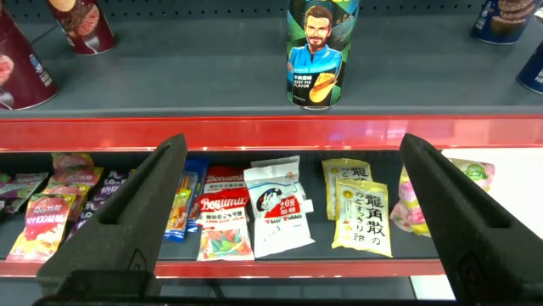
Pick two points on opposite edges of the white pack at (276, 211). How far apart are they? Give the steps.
True size ≈ 20.9 cm
Edge pixels: (267, 166), (284, 250)
Size in pixels = √((284 − 267)² + (250 − 166)²) = 86 px
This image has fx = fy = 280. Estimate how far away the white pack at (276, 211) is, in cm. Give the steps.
Distance = focal length × true size ÷ size in pixels = 280 × 20.9 ÷ 86 = 68.0 cm
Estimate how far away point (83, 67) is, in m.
0.410
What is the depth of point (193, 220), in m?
0.688
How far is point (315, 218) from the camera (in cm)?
70.1
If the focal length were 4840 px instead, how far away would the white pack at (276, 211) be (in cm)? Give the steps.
Distance = focal length × true size ÷ size in pixels = 4840 × 20.9 ÷ 86 = 1176.2 cm
